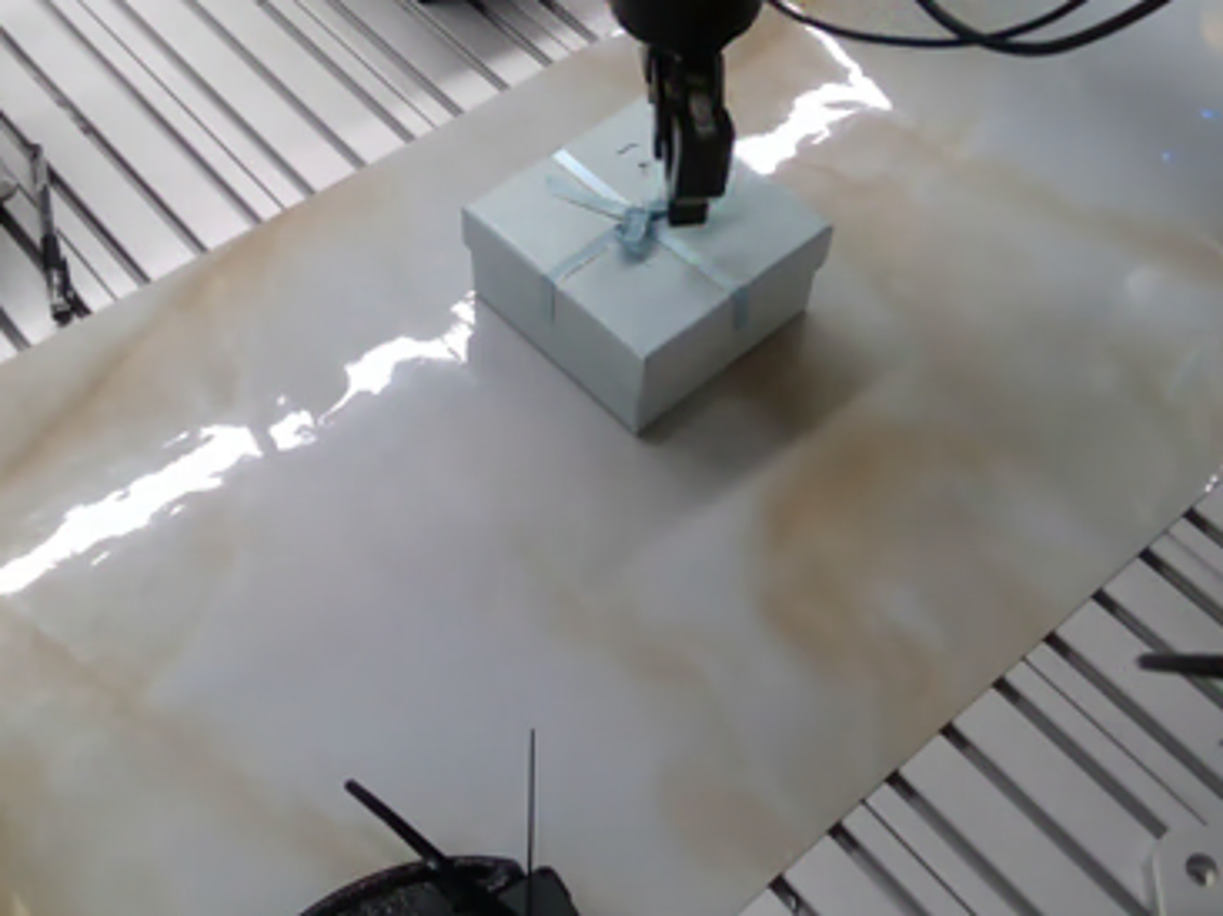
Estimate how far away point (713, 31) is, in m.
0.731
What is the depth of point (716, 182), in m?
0.776
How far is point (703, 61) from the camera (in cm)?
74.3
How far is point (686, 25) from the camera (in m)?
0.726
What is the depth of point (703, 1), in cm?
71.7
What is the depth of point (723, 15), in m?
0.725
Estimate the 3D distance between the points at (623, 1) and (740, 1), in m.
0.056
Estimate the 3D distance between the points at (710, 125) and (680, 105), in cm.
3.8
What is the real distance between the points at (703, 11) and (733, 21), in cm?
1.9
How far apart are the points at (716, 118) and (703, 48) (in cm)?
3.4
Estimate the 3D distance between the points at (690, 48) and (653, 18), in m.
0.023
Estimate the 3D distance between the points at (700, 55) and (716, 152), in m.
0.047
